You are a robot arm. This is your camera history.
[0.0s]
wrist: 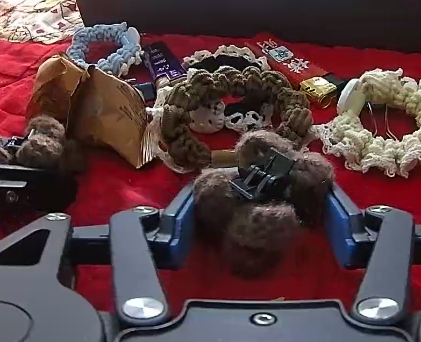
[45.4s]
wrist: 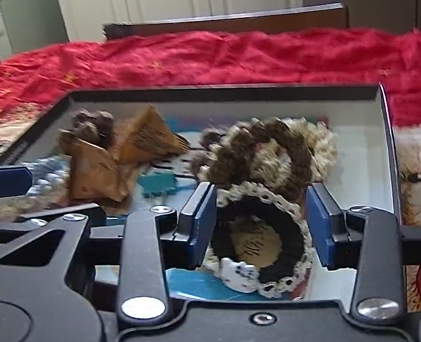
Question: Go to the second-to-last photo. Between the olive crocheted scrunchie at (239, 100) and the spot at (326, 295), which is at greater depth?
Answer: the olive crocheted scrunchie at (239, 100)

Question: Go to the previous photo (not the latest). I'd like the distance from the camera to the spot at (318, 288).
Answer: about 5.6 inches

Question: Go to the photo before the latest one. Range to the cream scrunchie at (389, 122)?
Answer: about 7.6 inches

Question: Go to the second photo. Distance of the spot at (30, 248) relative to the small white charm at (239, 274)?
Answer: about 5.8 inches

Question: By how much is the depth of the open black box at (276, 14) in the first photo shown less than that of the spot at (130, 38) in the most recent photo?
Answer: 13.3 inches

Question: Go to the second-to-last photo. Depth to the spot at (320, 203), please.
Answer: about 5.2 inches

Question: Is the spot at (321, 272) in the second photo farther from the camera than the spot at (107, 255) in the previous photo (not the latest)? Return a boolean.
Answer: true

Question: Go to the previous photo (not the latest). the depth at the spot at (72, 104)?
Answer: about 7.5 inches

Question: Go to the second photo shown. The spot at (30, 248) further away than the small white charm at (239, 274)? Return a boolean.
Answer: false

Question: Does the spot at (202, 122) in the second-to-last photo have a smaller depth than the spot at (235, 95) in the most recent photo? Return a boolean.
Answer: true

